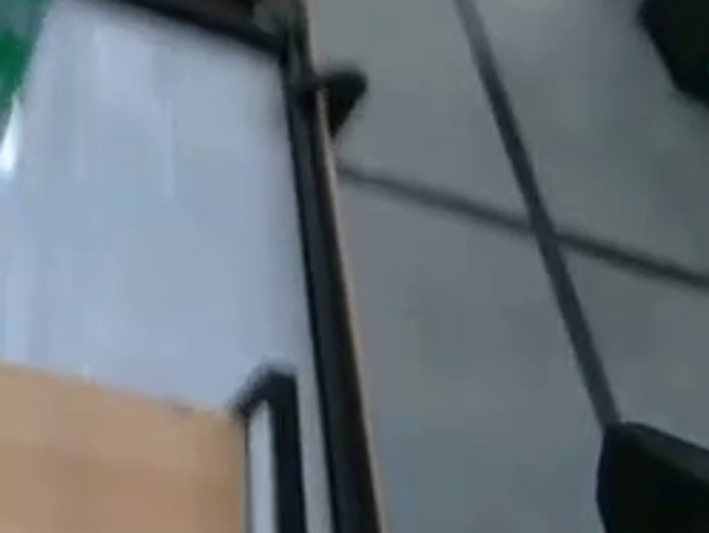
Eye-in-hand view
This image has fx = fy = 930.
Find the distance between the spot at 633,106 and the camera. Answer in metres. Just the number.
3.315

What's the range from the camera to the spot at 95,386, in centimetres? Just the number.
30.8

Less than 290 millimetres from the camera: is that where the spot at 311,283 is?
No.

